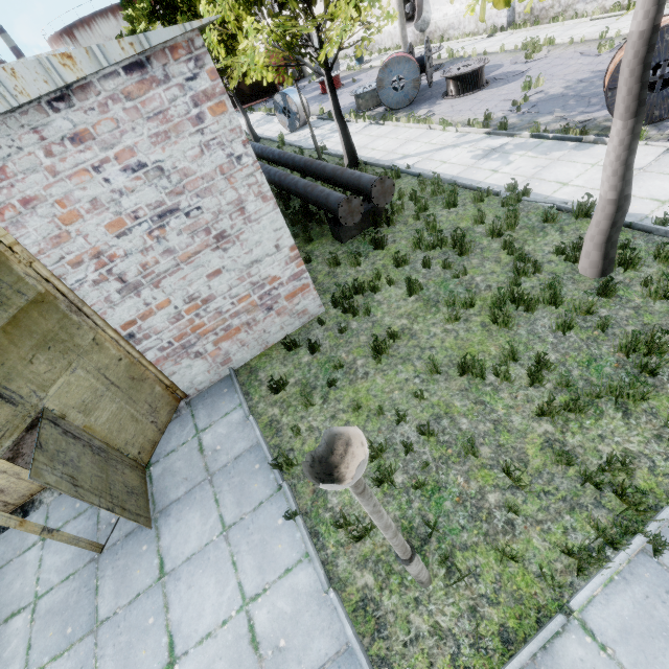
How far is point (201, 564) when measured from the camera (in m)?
4.67

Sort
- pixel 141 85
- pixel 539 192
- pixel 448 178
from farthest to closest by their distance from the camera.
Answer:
pixel 448 178 > pixel 539 192 > pixel 141 85

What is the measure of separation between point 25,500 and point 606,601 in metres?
9.06

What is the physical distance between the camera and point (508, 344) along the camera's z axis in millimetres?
5125

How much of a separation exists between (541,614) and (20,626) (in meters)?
6.97

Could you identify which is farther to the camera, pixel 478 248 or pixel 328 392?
pixel 478 248

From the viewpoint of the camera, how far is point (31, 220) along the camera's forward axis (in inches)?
173

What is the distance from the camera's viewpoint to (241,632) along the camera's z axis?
3988 mm

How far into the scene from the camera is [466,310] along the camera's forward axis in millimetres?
6316

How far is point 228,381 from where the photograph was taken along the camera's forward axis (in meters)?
7.05

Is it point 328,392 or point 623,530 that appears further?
point 328,392

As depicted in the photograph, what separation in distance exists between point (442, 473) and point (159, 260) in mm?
5338

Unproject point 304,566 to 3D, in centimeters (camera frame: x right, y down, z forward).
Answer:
(-38, 295, 426)

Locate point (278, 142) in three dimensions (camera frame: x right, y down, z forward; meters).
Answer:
(-3.10, -10.63, 18.53)

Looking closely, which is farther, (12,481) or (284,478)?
(12,481)

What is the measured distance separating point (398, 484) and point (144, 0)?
132ft

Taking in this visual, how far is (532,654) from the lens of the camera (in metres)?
3.07

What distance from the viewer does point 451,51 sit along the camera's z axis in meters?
21.5

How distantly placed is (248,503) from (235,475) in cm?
57

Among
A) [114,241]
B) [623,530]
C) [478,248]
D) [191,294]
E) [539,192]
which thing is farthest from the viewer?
[539,192]

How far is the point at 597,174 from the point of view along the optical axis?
26.1 ft

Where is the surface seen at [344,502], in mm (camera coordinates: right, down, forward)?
(138, 2328, 4641)

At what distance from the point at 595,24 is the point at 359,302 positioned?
66.9ft
